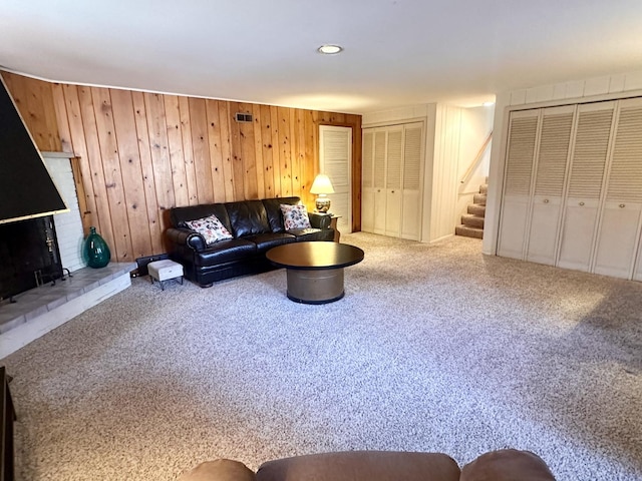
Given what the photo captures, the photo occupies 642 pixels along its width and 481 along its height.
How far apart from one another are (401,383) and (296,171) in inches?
164

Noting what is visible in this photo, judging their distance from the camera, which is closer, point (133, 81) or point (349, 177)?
point (133, 81)

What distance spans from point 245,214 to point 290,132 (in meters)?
1.64

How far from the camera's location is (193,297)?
12.1 feet

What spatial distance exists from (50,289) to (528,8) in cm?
419

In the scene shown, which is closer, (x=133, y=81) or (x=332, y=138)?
(x=133, y=81)

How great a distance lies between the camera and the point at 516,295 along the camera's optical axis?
11.8 feet

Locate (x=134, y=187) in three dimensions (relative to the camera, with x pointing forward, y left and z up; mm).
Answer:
(4180, 2220, 628)

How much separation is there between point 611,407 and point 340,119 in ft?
17.6

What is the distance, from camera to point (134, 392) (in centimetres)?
215

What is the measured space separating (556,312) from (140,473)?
339 cm

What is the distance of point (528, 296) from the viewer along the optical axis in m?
3.57

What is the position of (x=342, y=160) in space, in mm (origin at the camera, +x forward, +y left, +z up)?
(6363, -392, 1448)

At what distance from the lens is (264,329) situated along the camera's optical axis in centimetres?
294

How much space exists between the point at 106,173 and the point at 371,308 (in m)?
3.29

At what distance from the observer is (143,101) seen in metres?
4.10

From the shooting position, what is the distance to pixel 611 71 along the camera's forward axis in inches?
140

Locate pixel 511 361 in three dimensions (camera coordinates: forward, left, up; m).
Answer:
(2.43, -1.32, -0.84)

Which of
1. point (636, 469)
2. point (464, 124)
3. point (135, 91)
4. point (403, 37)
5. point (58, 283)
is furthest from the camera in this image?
point (464, 124)

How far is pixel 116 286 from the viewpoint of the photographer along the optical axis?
380cm

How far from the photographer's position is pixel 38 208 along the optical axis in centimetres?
279

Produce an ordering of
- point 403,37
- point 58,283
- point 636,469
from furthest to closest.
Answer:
point 58,283, point 403,37, point 636,469
